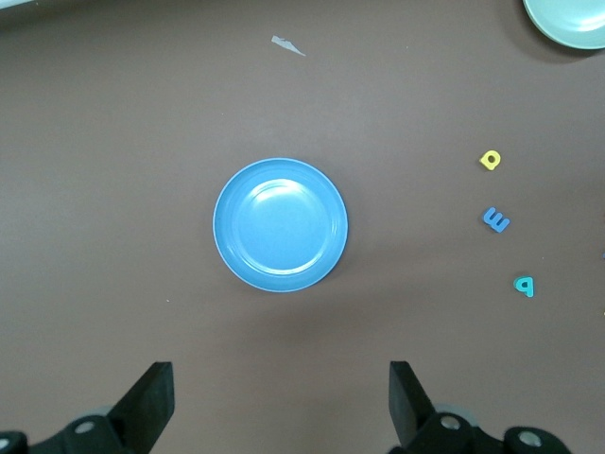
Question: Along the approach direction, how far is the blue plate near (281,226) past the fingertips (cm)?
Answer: 39.4

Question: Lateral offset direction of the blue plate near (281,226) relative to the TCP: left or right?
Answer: left

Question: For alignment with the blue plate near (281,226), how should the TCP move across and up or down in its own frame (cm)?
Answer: left: 2.7, up: 3.5

